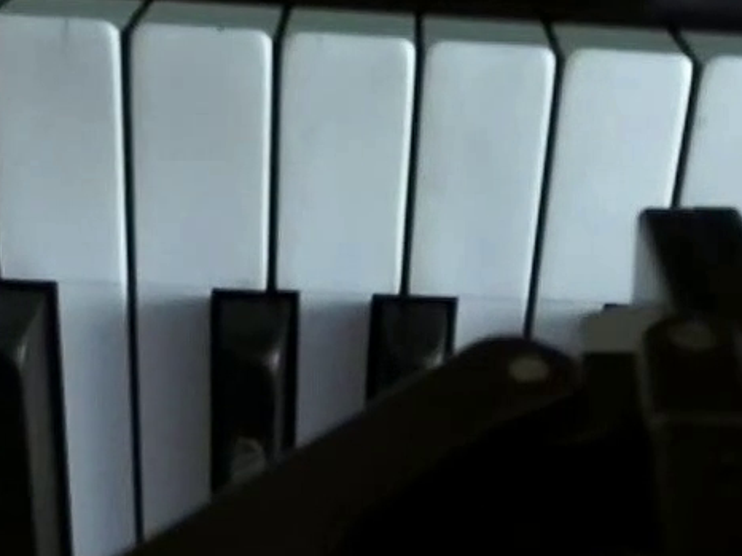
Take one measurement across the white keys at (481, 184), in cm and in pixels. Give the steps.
Real size ≈ 2.2 cm
Edge pixels: (415, 178), (542, 190)
Size in pixels = √((542 - 415)² + (190 - 178)²) = 128 px
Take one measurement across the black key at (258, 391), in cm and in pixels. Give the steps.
Real size ≈ 1.5 cm
Edge pixels: (210, 391), (295, 391)
Size in pixels = 295 - 210 = 85 px
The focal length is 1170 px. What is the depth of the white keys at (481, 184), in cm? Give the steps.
Depth = focal length · real size / size in pixels = 1170 · 2.2 / 128 = 20.1 cm
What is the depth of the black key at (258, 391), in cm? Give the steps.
Depth = focal length · real size / size in pixels = 1170 · 1.5 / 85 = 20.6 cm
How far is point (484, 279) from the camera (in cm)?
21.0
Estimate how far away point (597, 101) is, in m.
0.20
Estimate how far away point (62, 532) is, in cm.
22.3
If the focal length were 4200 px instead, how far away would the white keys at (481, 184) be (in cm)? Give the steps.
Depth = focal length · real size / size in pixels = 4200 · 2.2 / 128 = 72.2 cm
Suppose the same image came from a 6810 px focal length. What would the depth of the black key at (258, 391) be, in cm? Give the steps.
Depth = focal length · real size / size in pixels = 6810 · 1.5 / 85 = 120.2 cm
